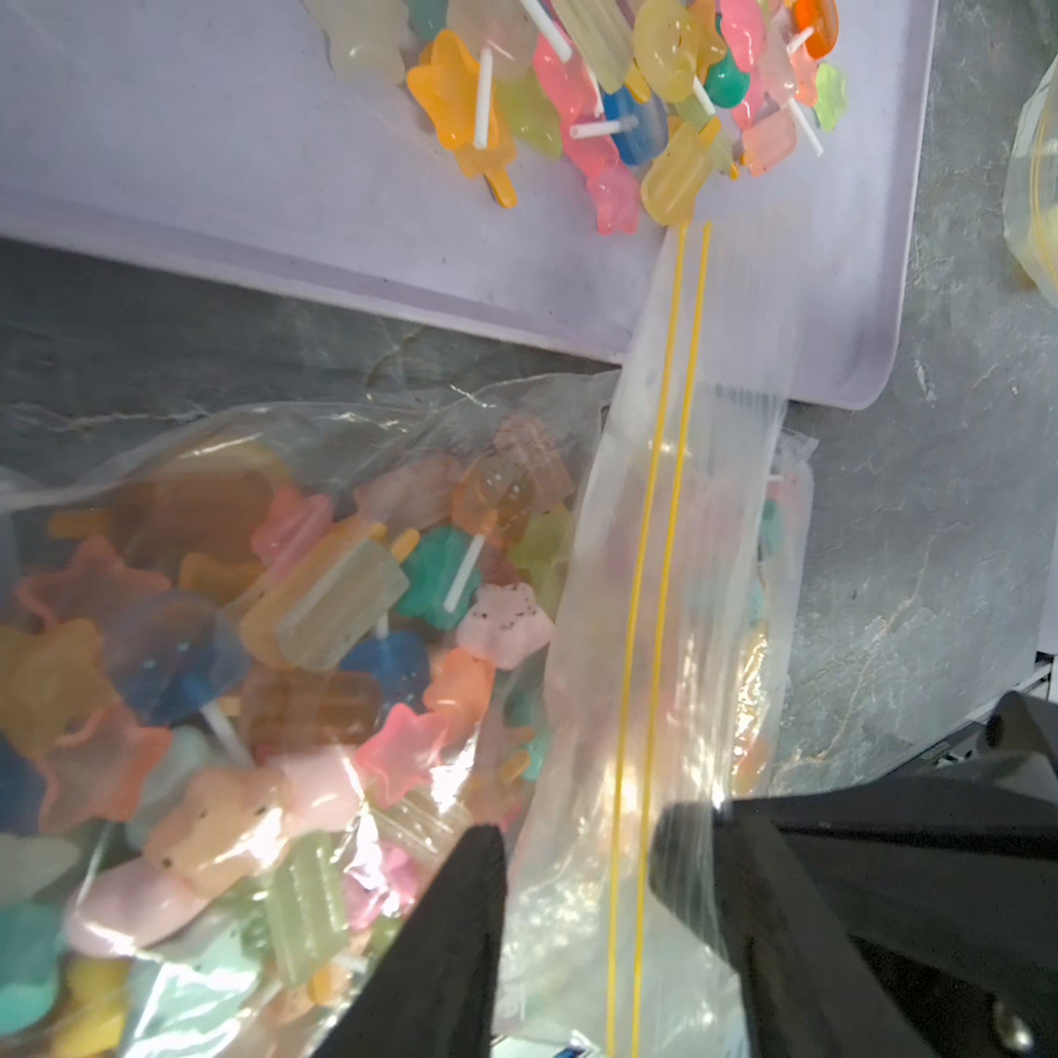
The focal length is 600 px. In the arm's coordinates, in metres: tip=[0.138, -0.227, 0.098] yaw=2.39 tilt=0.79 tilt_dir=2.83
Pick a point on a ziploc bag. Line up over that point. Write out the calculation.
Ziploc bag: at (137, 743)
Spot straight below the gripper: (443, 730)
Offset right in the image ≈ -0.053 m
Offset up in the image ≈ 0.014 m (measured in the arm's xy plane; from this camera angle, the point appears below the landing spot)
Image right, in the arm's axes = (cos(yaw), sin(yaw)) = (cos(2.39), sin(2.39)) = (-0.731, 0.683)
Image up, in the arm's axes = (-sin(yaw), cos(yaw)) = (-0.683, -0.731)
Move = offset right × image right + offset up × image up = -0.053 × (-0.731, 0.683) + 0.014 × (-0.683, -0.731) = (0.029, -0.046) m
Target = tip + move = (0.138, -0.227) + (0.029, -0.046) = (0.167, -0.273) m
Distance to move = √(0.029² + (-0.046)²) = 0.054 m
Lined up to begin with (within 0.02 m)? 0.054 ≥ 0.02, so no
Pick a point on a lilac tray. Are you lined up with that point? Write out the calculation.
Lilac tray: at (160, 134)
Spot straight below the gripper: (443, 730)
Offset right in the image ≈ -0.039 m
Offset up in the image ≈ 0.113 m
Image right, in the arm's axes = (cos(yaw), sin(yaw)) = (cos(2.39), sin(2.39)) = (-0.731, 0.683)
Image up, in the arm's axes = (-sin(yaw), cos(yaw)) = (-0.683, -0.731)
Move = offset right × image right + offset up × image up = -0.039 × (-0.731, 0.683) + 0.113 × (-0.683, -0.731) = (-0.049, -0.109) m
Target = tip + move = (0.138, -0.227) + (-0.049, -0.109) = (0.089, -0.336) m
Distance to move = √((-0.049)² + (-0.109)²) = 0.120 m
Lined up (within 0.02 m)? 0.120 ≥ 0.02, so no
